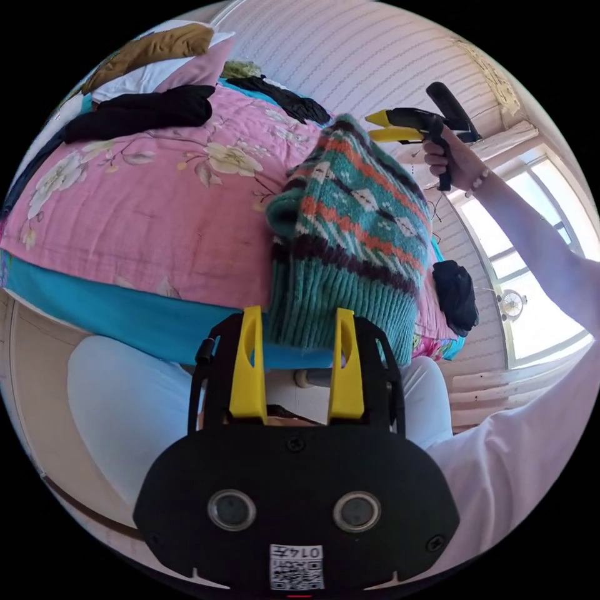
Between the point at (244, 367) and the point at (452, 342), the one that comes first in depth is the point at (244, 367).
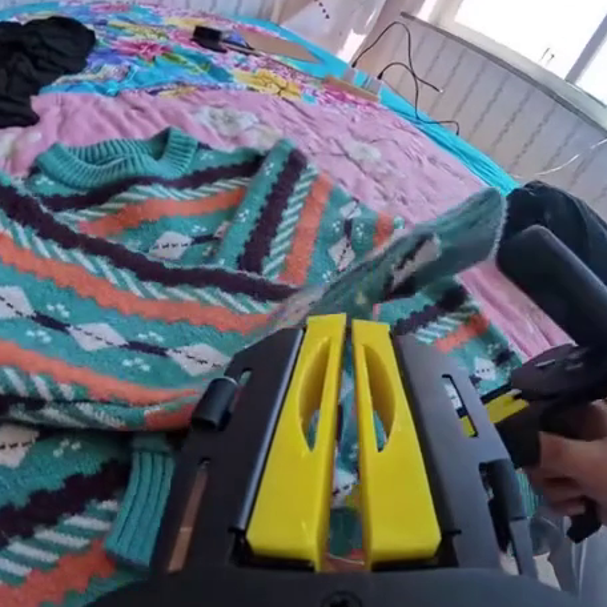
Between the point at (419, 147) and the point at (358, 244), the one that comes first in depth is the point at (358, 244).
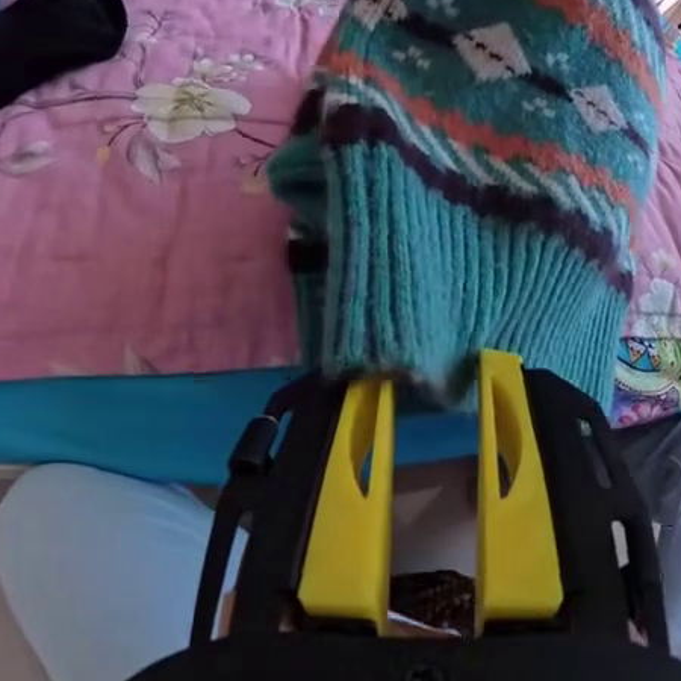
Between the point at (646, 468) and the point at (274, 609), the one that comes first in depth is the point at (274, 609).
